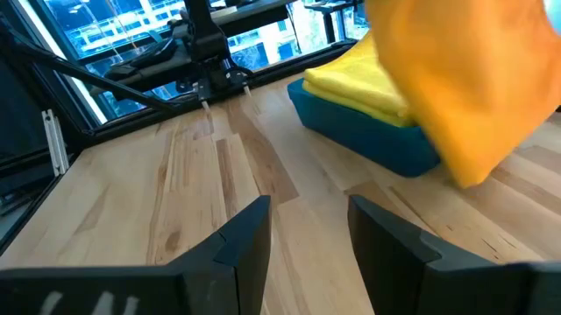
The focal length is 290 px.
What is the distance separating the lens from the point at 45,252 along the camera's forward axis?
0.36m

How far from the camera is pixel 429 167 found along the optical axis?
300mm

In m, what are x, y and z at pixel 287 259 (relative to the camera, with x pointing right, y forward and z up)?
(0.001, 0.258, -0.092)

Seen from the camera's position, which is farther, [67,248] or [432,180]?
[67,248]

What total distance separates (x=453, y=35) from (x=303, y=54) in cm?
63.7

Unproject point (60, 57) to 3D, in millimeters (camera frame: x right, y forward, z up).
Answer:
(-455, 565, 204)

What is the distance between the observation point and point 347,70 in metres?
0.38

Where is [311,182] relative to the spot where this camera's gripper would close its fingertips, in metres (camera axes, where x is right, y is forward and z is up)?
(0.019, 0.233, -0.010)

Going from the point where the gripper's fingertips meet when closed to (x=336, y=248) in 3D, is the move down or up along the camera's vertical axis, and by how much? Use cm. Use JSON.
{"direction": "down", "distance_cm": 6.2}

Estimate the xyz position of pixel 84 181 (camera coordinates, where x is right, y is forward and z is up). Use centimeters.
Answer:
(-36.7, 51.0, -4.1)

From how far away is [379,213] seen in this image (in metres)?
0.09

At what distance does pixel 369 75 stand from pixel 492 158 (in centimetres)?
17.9

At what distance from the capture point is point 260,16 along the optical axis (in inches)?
39.48

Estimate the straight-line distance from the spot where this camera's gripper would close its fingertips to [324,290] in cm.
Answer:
14.4

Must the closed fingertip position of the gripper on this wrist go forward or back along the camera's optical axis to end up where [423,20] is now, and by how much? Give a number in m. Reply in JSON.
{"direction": "forward", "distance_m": 0.075}

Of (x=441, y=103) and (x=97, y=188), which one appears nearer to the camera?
(x=441, y=103)

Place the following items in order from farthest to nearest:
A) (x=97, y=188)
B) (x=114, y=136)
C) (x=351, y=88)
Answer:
(x=114, y=136) > (x=97, y=188) > (x=351, y=88)

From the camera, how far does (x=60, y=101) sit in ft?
1.97

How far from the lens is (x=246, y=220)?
8.1 centimetres

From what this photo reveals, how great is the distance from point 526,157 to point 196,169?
0.41 metres

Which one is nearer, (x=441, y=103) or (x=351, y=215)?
(x=351, y=215)

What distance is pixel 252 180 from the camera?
1.237 ft

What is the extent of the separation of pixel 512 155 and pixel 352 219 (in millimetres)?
289

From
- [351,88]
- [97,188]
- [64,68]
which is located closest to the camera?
[351,88]

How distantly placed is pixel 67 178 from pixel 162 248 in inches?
14.64

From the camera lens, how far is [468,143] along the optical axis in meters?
0.21

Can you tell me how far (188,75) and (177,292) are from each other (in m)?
1.06
